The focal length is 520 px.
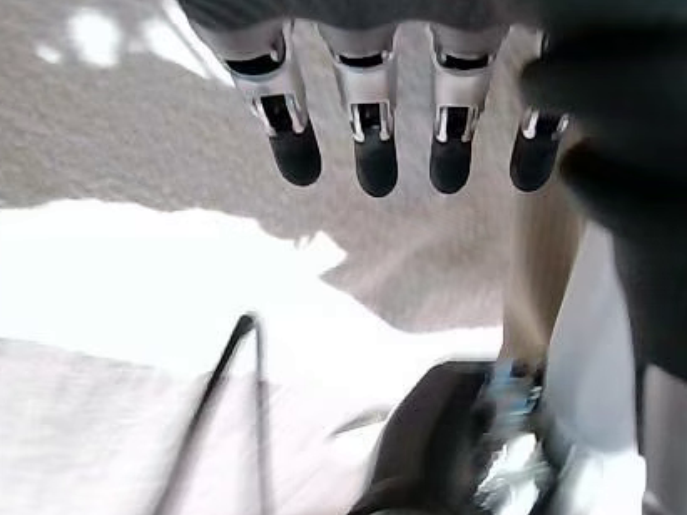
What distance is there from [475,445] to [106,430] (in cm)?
66.0

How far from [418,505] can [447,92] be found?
155 mm

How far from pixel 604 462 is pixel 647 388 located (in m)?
0.154

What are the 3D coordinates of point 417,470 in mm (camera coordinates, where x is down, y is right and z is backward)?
(92, 32, -215)

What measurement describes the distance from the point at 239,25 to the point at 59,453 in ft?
2.559

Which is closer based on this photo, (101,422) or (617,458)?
(617,458)

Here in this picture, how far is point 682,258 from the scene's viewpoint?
2.54 inches

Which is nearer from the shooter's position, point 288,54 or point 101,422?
point 288,54

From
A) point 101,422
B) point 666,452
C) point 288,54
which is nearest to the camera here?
point 666,452

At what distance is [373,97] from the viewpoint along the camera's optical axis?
183 mm

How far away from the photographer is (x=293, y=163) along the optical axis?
8.23 inches

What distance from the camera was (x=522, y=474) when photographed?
0.223 metres

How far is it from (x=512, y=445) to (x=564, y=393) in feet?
0.152

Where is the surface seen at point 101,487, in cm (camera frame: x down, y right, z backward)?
(35.7, -37.3, -80.6)

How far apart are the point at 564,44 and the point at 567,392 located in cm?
16.9

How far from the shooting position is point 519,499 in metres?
0.218

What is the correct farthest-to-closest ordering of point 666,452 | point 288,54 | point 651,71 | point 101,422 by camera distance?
point 101,422, point 288,54, point 666,452, point 651,71

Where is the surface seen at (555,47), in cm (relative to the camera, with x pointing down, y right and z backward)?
(-2.5, 2.6, -6.5)

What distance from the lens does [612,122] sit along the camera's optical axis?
63 mm

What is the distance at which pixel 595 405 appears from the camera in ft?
0.630

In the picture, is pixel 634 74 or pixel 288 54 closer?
pixel 634 74

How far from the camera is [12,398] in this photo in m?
0.649

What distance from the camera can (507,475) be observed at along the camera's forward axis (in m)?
0.222
